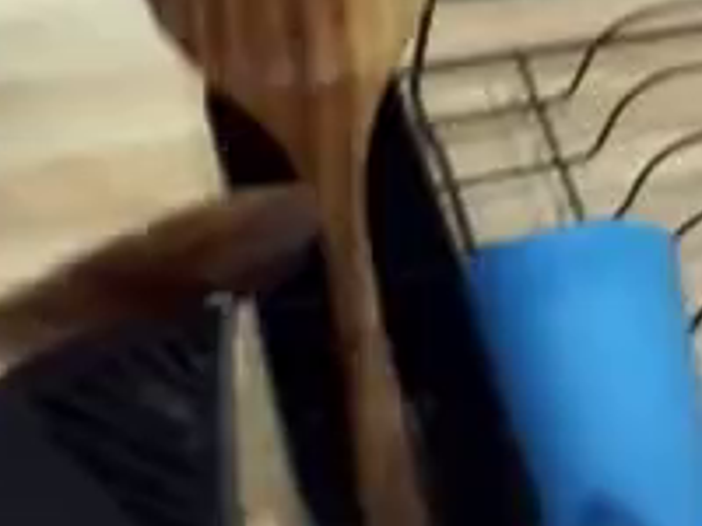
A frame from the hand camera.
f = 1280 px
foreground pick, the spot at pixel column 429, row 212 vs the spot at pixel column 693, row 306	the spot at pixel column 429, row 212
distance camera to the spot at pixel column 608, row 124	49.8 centimetres
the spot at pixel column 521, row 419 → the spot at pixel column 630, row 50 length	20.6 centimetres
